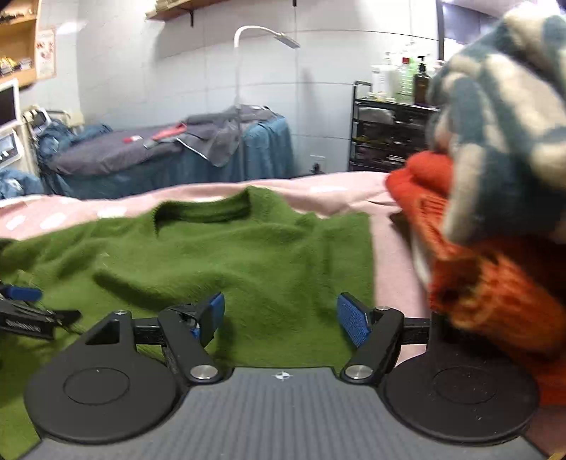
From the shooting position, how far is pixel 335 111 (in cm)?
125.3

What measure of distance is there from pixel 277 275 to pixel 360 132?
0.821 metres

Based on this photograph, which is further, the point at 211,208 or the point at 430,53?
the point at 430,53

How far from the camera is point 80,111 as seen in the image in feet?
5.930

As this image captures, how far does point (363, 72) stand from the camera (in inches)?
43.26

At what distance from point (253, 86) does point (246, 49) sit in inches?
9.11

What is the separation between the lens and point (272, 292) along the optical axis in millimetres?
187

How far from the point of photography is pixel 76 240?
304 mm

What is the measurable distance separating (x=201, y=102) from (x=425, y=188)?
164.6cm

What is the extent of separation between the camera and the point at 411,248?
0.208 meters

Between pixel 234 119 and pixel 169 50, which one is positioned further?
pixel 169 50

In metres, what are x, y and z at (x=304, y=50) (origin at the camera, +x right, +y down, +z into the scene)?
(0.111, -0.933, 1.134)

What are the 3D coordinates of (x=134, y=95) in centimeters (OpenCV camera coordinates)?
(-112.6, -103.1, 158.5)

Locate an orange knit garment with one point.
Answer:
(477, 283)

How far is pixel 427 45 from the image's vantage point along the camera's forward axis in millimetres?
897

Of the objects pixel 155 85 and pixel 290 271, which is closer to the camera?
pixel 290 271

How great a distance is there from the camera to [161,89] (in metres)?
1.502

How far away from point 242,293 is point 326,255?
74 millimetres
